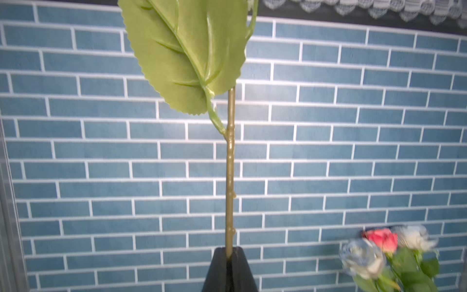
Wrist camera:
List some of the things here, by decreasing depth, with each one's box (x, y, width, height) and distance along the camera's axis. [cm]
- white artificial rose: [391, 225, 47, 27], 39.3 cm
- red artificial rose: [364, 228, 34, 26], 39.3 cm
- pale blue artificial rose: [340, 238, 46, 41], 32.3 cm

